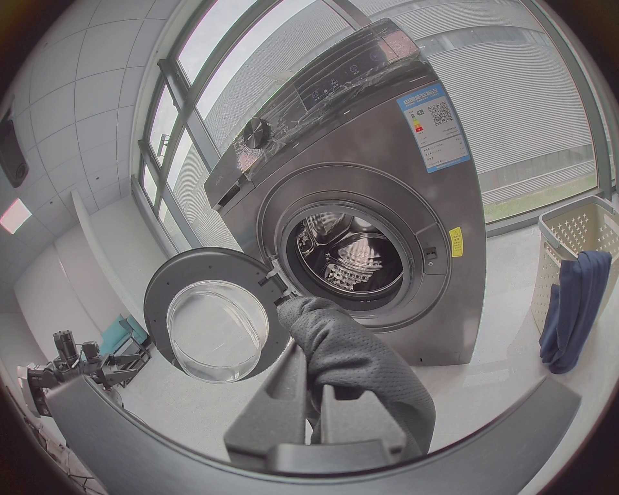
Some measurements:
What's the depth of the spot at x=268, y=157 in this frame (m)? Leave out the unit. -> 0.292
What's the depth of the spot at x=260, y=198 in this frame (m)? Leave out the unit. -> 0.367
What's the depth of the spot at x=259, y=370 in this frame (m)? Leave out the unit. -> 0.467
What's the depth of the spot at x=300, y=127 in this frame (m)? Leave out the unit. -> 0.234
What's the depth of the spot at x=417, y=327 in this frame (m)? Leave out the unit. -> 0.349
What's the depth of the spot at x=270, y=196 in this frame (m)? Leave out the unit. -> 0.353
